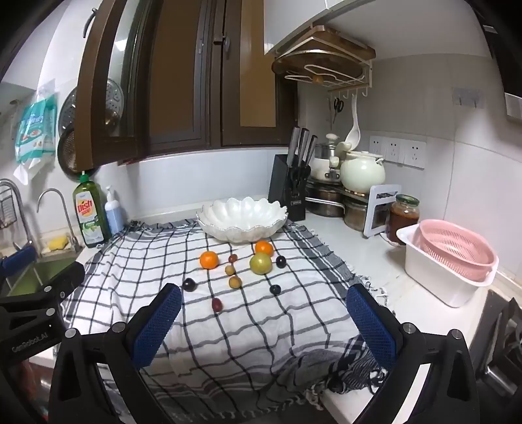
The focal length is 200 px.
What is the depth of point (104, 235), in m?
0.536
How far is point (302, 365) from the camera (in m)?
0.226
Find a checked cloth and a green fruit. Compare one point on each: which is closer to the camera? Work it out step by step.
Checked cloth: pixel (254, 358), depth ≈ 25.6 cm
Green fruit: pixel (260, 262), depth ≈ 41.5 cm
Compare the depths: 25.6 < 41.5
Answer: checked cloth
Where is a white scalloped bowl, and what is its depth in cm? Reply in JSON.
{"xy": [247, 219], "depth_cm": 70.3}
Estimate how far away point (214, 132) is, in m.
0.728
